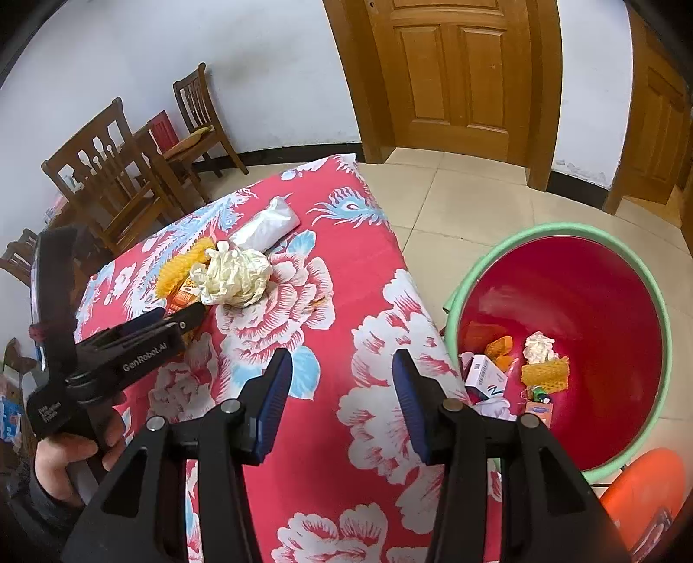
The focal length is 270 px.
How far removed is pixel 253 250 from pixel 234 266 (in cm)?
4.1

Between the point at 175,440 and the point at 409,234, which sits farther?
the point at 409,234

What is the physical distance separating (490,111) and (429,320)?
54.50 inches

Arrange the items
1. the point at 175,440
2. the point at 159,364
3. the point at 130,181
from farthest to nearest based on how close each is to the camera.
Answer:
1. the point at 130,181
2. the point at 159,364
3. the point at 175,440

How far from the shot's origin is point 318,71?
1.02 metres

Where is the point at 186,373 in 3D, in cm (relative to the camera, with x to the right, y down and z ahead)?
(-13.7, 7.5, 19.2)

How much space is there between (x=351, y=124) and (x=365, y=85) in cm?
25.6

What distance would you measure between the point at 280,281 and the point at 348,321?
0.251 ft

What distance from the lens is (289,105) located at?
49.35 inches

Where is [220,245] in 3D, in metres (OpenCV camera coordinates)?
(-0.106, -0.035, 0.208)

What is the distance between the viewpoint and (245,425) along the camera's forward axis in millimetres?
71

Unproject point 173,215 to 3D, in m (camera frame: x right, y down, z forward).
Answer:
(-0.828, -0.346, 1.062)

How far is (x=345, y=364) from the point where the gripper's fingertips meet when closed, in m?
0.04

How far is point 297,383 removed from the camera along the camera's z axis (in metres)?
0.17

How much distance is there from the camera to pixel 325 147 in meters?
1.43

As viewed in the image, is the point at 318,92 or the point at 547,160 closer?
the point at 547,160

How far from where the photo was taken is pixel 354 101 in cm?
108.5

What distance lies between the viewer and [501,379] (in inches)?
13.37

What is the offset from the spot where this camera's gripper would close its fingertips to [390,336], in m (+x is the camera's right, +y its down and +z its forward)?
(0.029, -0.004, 0.045)

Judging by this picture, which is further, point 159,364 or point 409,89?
point 409,89

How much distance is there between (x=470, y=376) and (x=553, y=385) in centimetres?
15.5

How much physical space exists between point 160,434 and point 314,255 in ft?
0.65

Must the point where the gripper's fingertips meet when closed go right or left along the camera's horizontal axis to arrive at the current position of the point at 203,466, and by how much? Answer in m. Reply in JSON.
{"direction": "left", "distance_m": 0.037}

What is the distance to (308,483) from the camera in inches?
4.98

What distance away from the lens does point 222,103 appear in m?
1.35

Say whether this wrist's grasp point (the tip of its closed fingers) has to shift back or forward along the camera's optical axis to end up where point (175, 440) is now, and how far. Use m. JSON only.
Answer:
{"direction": "back", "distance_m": 0.068}

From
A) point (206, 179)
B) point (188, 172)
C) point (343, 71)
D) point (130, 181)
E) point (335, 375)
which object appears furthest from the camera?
point (206, 179)
